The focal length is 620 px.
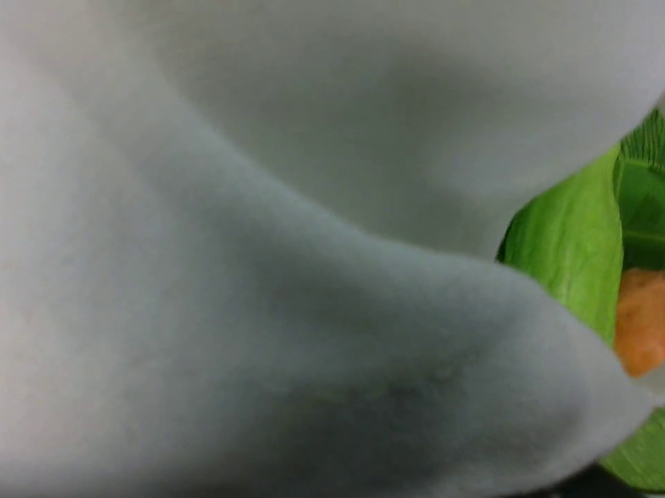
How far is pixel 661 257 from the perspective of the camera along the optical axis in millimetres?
352

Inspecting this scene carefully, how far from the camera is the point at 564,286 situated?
270 mm

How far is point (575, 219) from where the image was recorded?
0.876ft

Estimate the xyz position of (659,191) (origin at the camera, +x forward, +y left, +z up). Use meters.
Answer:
(0.349, -0.179, 0.032)

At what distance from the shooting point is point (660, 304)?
0.291 metres

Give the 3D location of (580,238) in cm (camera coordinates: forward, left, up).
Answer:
(26.7, -10.4, 0.4)

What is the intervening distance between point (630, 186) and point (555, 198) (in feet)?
0.312

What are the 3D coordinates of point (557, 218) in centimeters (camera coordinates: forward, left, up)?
(26.9, -9.5, 1.3)

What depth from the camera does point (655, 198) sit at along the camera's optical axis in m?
0.348

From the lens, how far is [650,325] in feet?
0.948

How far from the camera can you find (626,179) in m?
0.339

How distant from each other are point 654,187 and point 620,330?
97 mm

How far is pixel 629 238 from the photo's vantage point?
0.342 metres

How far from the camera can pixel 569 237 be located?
0.267 m
